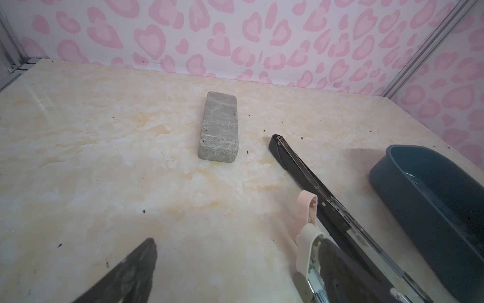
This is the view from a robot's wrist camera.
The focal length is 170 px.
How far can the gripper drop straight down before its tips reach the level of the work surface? 13 cm
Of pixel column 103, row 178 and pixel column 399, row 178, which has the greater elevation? Pixel column 399, row 178
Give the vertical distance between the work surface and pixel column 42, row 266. 0 cm
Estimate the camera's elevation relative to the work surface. 23 cm
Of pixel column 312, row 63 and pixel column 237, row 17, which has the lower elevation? Pixel column 312, row 63
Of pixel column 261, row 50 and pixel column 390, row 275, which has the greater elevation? Pixel column 261, row 50
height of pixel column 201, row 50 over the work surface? 5 cm
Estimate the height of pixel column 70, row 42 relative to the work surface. 3 cm
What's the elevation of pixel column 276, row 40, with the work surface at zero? 10 cm
